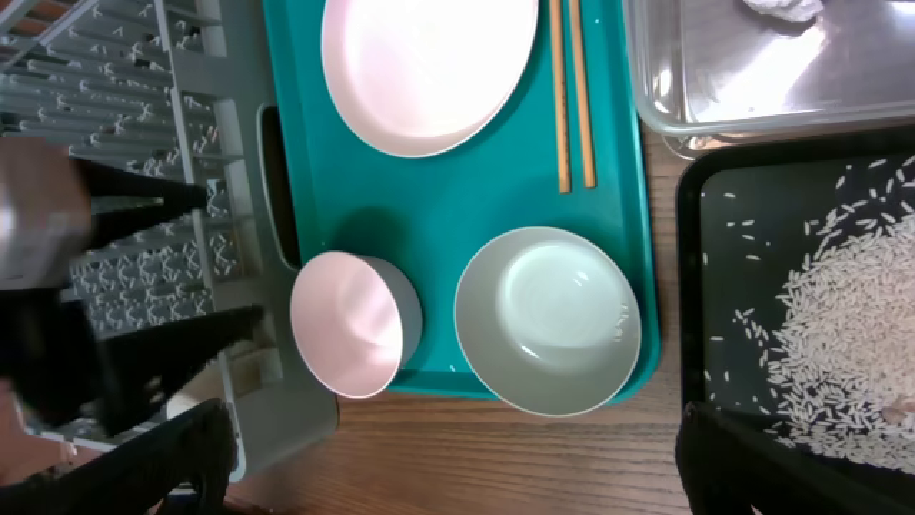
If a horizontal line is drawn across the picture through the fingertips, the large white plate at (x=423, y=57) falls above it.
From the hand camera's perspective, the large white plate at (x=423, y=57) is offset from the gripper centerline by 0.06 m up.
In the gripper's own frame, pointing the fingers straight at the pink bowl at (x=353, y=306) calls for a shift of 0.09 m left and 0.15 m down.
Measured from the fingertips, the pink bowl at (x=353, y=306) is 0.34 m away.
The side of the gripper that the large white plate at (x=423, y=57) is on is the left.
